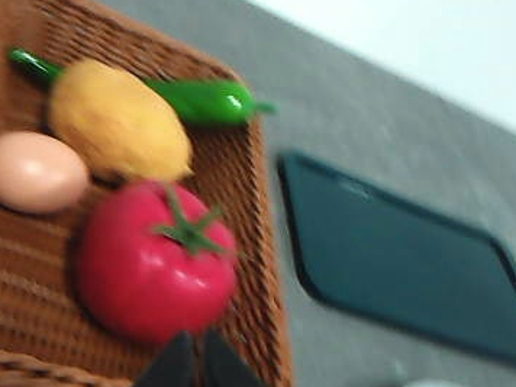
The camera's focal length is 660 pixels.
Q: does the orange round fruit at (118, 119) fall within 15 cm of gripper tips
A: no
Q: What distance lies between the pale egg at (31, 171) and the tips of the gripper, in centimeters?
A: 23.4 cm
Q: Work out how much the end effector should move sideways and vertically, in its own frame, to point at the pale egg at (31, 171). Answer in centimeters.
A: left: 8.6 cm, down: 3.7 cm
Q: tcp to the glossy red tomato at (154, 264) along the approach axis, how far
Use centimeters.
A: 16.3 cm
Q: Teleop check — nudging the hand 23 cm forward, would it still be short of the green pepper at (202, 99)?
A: yes
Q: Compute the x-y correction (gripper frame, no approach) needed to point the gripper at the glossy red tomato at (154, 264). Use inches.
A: left: 0.8 in, down: 2.5 in
